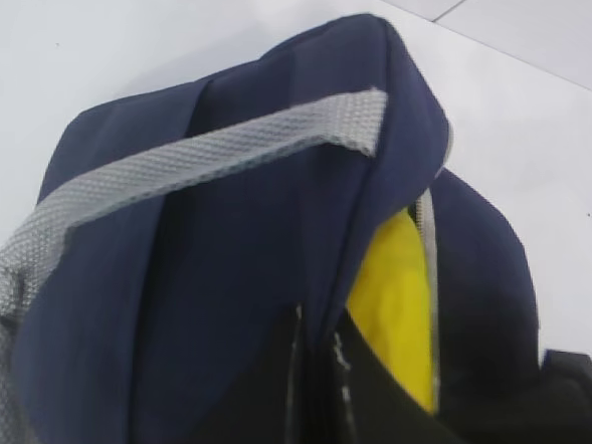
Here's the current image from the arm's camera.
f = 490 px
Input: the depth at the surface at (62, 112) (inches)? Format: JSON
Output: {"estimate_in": 12.2}
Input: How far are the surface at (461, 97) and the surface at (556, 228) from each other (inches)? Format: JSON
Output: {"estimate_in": 7.0}
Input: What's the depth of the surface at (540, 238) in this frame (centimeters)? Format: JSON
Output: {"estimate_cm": 51.9}
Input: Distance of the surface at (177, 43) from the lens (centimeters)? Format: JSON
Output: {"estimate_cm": 35.7}
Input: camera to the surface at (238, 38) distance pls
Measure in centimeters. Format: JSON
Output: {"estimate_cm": 38.2}
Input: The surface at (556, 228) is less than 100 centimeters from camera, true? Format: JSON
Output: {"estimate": true}
